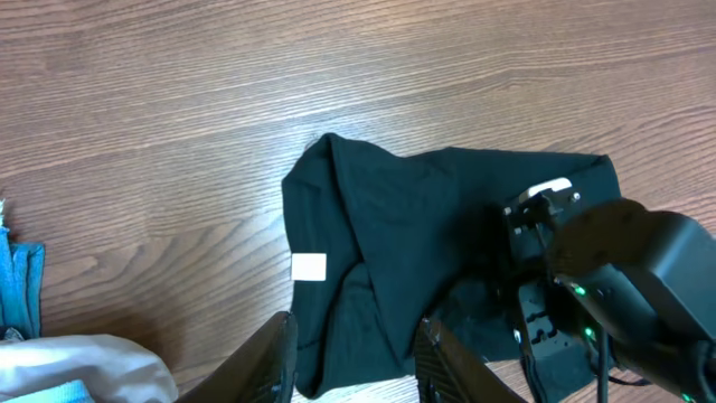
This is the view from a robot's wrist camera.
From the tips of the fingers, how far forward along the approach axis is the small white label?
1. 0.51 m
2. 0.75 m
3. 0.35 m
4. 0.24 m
4

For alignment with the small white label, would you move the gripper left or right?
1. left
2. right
1

